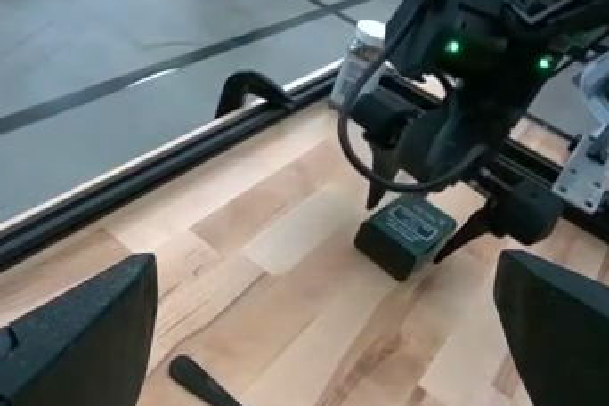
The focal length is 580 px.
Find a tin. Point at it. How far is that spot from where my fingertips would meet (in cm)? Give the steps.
Where the fingertips would meet: at (329, 275), depth ≈ 11.0 cm
Tin: at (412, 230), depth ≈ 50.9 cm
Forward = object depth − fingertip depth = 50.9 − 11.0 = 39.9 cm
Right of the fingertips ≈ 11.0 cm
Down from the fingertips ≈ 3.0 cm
Total distance = √(forward² + right² + down²) = √(39.9² + 11.0² + 3.0²) = 41.5 cm
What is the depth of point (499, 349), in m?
0.467
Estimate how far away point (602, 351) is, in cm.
7.7
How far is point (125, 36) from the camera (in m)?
2.488
